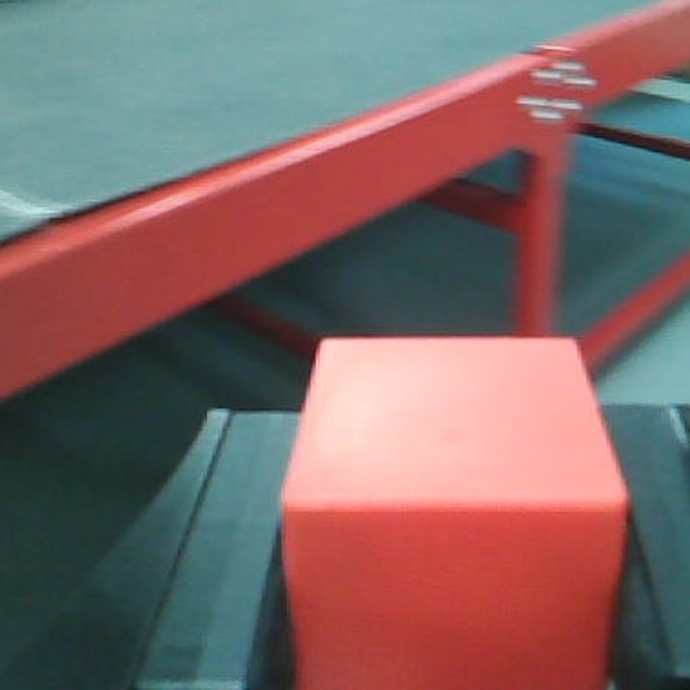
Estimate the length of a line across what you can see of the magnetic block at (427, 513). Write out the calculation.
Physical size ~ 3.5 cm
Edge pixels: (284, 513), (629, 513)
Size in the image = 629 - 284 = 345 px
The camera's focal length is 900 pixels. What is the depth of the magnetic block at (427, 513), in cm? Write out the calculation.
Distance from the camera = focal length * physical size / size in the image = 900 * 3.5 / 345 = 9.1 cm
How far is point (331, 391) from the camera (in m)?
0.108
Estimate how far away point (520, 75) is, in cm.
99.5
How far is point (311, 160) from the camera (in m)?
0.798
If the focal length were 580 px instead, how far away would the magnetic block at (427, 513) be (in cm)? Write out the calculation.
Distance from the camera = focal length * physical size / size in the image = 580 * 3.5 / 345 = 5.9 cm
